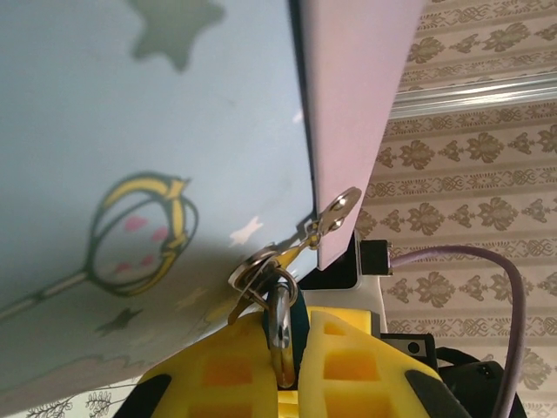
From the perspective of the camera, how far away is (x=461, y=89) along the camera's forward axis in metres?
0.712

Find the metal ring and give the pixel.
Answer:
[292,280]

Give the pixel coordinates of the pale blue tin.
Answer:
(130, 113)

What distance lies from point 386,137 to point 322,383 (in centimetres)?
75.2

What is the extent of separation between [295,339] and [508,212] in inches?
28.92

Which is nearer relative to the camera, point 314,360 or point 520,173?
point 314,360

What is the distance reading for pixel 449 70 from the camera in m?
0.667

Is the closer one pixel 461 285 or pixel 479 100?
pixel 461 285

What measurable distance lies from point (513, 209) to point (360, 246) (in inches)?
23.63

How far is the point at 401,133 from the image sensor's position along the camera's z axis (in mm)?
746

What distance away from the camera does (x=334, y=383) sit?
60 mm

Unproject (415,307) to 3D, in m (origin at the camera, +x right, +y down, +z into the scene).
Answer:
(0.259, 0.190, 0.652)

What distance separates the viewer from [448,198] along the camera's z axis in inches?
27.23

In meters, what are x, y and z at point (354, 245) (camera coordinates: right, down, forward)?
(0.046, 0.022, 0.211)

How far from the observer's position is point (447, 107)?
0.727m

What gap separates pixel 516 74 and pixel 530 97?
0.062 m

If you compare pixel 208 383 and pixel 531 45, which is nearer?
pixel 208 383

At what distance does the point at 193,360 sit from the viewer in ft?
0.225

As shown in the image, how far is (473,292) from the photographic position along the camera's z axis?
64.0 centimetres
